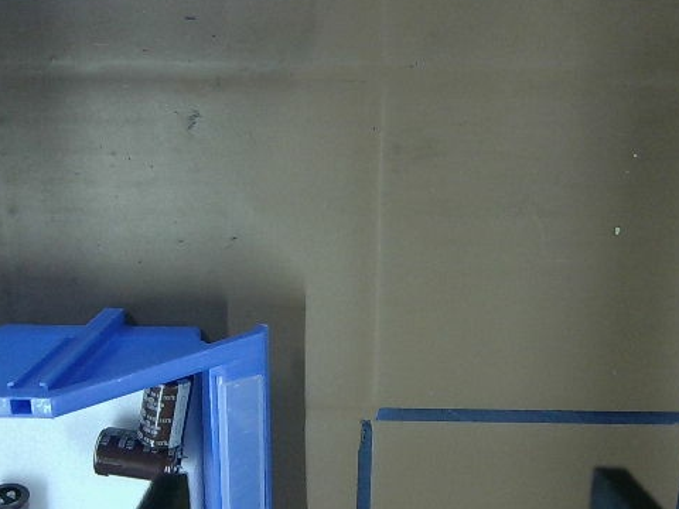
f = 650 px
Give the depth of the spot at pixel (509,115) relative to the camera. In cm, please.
41.7 cm
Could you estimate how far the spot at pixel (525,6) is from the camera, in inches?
15.7 in
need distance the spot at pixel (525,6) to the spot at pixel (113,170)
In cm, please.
28.2 cm
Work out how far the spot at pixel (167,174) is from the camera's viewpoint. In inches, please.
17.0 in
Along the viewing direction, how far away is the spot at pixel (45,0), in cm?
40.5 cm
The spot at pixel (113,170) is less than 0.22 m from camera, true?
No
